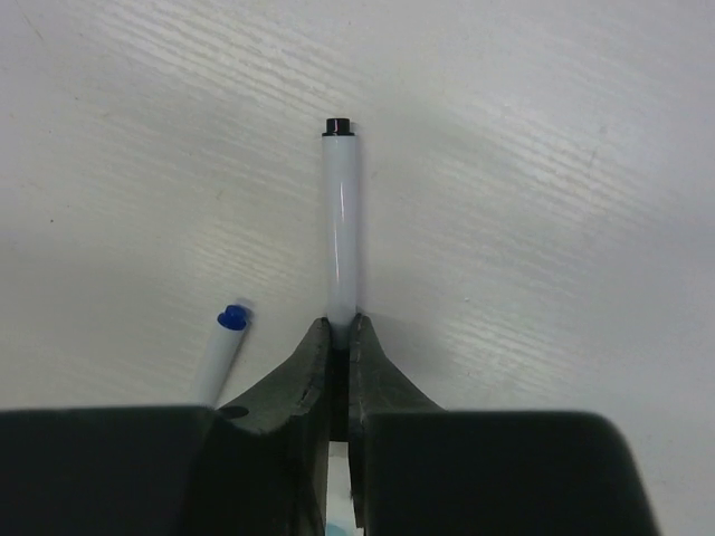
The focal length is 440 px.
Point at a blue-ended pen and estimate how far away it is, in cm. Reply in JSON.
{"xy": [225, 347], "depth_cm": 15.0}
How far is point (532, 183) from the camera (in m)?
0.132
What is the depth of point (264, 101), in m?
0.131
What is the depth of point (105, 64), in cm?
13.1
